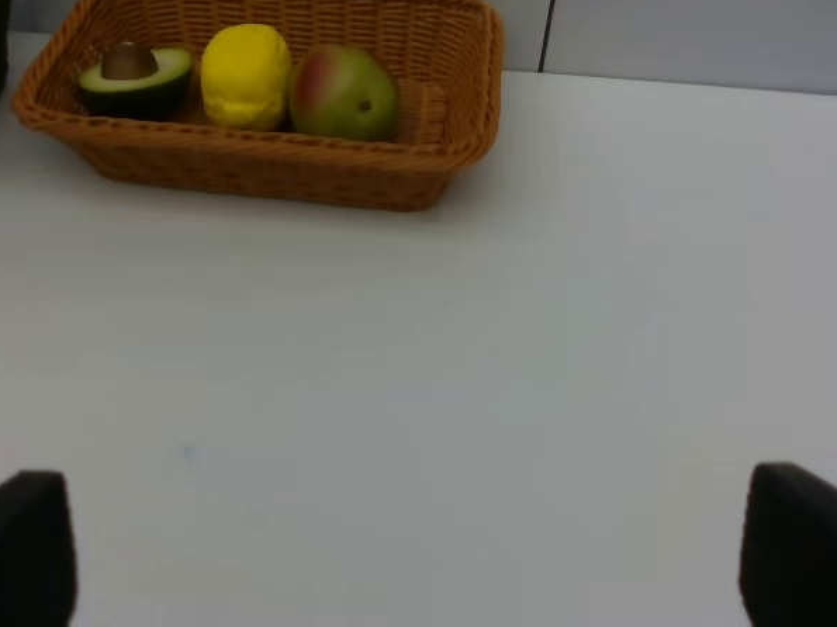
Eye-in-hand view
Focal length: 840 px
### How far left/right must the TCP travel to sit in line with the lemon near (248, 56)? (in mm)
Left 86 mm.

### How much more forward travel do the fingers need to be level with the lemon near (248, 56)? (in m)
About 0.436 m.

